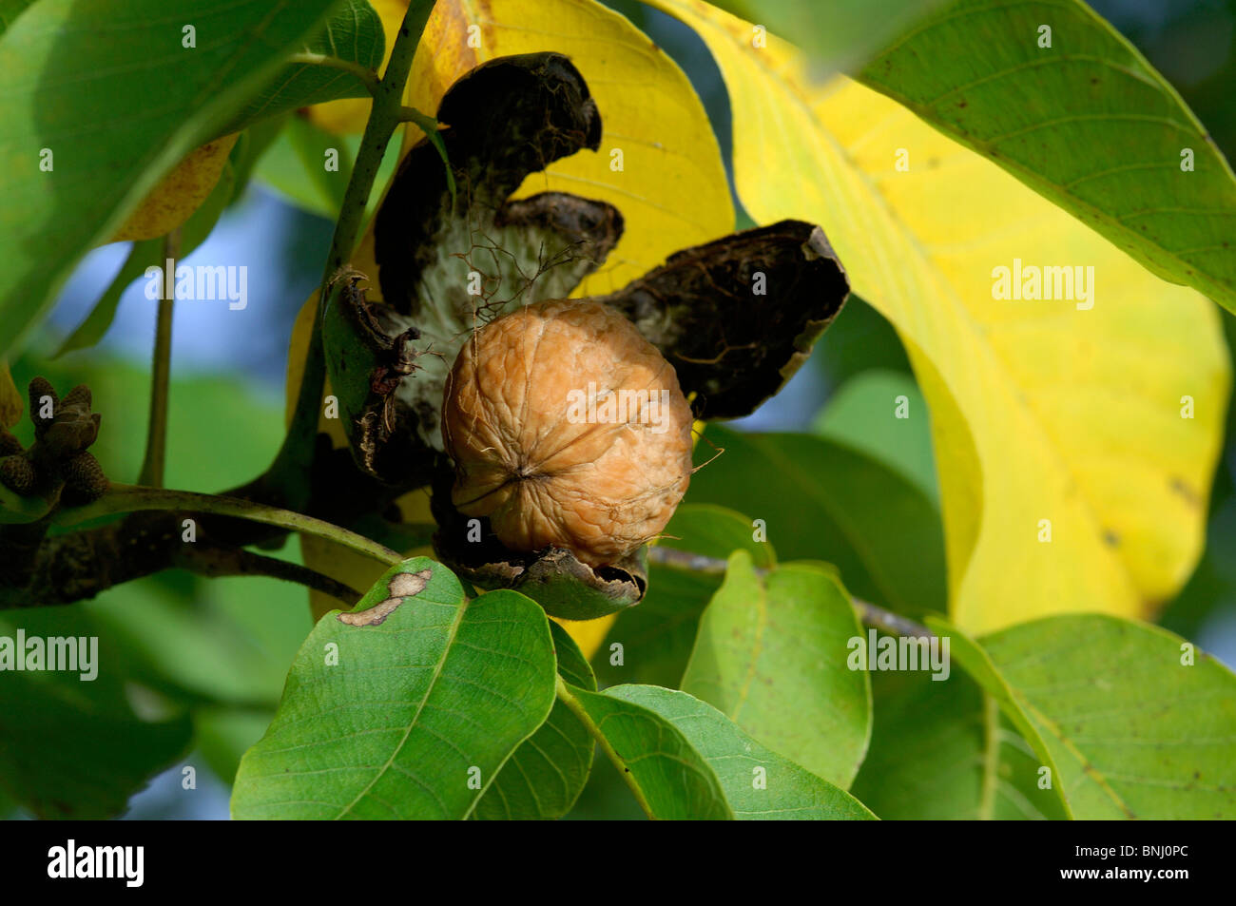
The walnut at (567, 432) lies at roughly 22.9 cm from the camera.
From the lens, the brown branch at (260, 568) is about 23.3 cm away.
Taking depth into account, the walnut at (567, 432) and the yellow leaf at (178, 192) are 6.8 cm apart.
